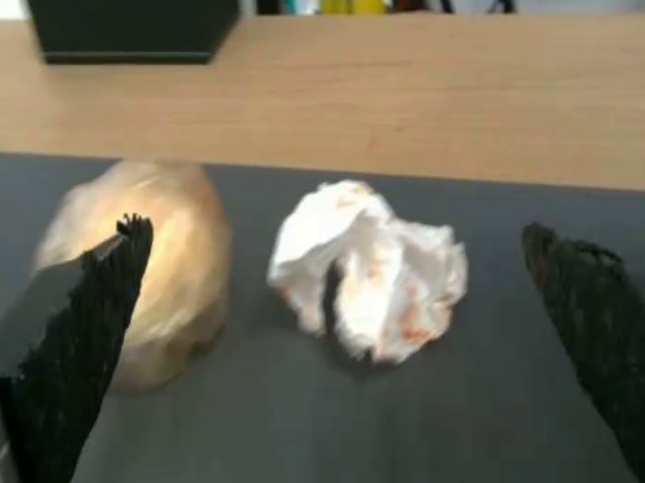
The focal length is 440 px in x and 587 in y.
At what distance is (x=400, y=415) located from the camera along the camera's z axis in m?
0.201

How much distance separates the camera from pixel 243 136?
349 millimetres

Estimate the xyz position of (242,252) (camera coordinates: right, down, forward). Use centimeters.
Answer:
(-4.8, 0.5, 26.2)

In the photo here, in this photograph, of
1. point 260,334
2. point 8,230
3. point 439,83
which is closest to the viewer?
point 260,334

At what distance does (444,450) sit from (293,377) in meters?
0.072

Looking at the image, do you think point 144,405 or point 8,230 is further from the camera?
point 8,230

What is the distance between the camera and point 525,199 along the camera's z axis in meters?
0.293

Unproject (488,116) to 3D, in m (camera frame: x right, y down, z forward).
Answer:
(0.132, -0.076, 0.360)

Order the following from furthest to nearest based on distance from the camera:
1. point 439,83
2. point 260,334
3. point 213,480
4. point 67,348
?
point 439,83
point 260,334
point 213,480
point 67,348

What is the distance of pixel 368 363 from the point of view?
0.217 m

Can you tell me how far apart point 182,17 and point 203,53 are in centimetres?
3.2

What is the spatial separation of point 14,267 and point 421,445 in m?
0.246

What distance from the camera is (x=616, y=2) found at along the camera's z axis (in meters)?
2.459

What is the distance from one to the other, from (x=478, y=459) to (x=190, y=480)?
0.397 ft

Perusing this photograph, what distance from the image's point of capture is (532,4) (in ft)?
8.247

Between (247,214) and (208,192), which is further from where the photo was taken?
(247,214)

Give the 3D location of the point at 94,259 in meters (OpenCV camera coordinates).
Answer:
(-0.051, 0.003, 0.095)

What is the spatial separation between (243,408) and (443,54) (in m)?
0.343

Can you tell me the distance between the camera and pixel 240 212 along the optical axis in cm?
28.5

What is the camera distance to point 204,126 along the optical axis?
0.361 metres

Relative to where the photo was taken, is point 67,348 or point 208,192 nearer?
point 67,348

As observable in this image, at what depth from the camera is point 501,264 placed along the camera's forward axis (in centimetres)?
25.6

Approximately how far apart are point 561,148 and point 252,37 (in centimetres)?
32.0
